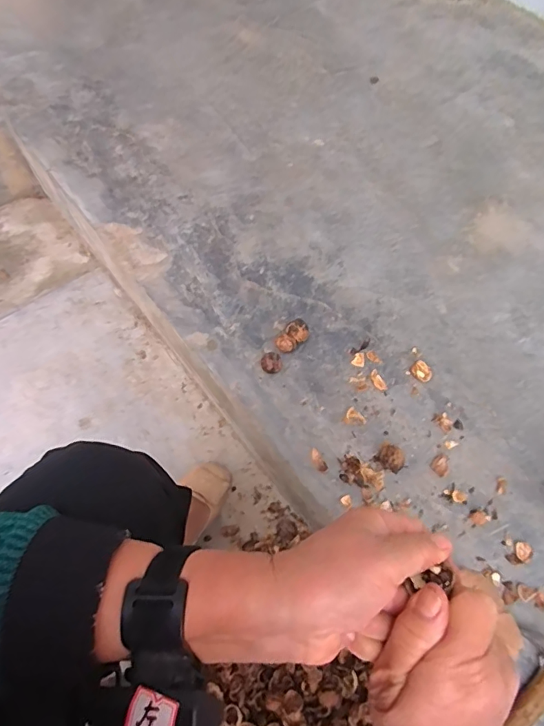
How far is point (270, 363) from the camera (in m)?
0.678
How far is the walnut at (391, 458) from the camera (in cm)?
62.3
